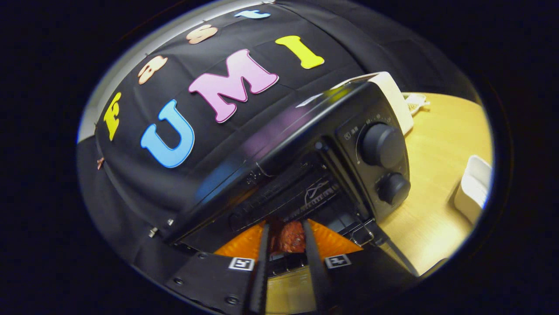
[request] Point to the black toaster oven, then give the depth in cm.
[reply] <279, 144>, 8.0 centimeters
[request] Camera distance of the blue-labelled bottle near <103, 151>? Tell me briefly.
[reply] I can't see the blue-labelled bottle here.
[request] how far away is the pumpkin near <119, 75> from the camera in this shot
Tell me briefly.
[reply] I can't find the pumpkin in this picture.
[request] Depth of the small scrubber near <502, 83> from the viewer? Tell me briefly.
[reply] I don't see any small scrubber in this image.
